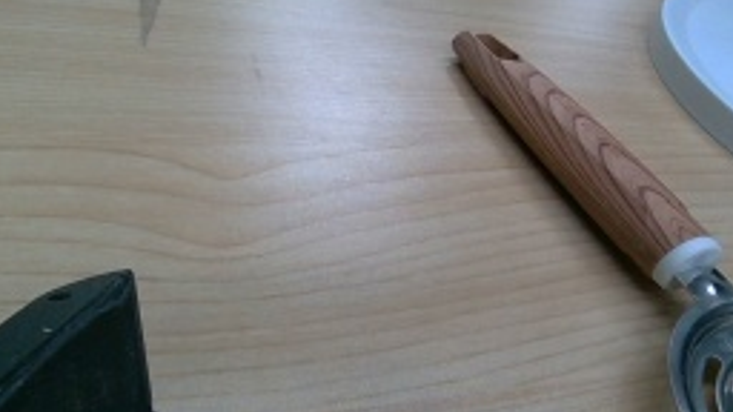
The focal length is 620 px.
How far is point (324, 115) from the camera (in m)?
0.192
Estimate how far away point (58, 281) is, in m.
0.134
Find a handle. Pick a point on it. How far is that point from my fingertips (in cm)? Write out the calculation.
Where the fingertips would meet: at (445, 294), depth ≈ 11.2 cm
Handle: at (631, 204), depth ≈ 16.9 cm
Forward = object depth - fingertip depth = 16.9 - 11.2 = 5.7 cm
Right of the fingertips ≈ 5.6 cm
Down from the fingertips ≈ -2.3 cm
Distance = √(forward² + right² + down²) = √(5.7² + 5.6² + (-2.3)²) = 8.3 cm
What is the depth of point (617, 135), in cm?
22.1
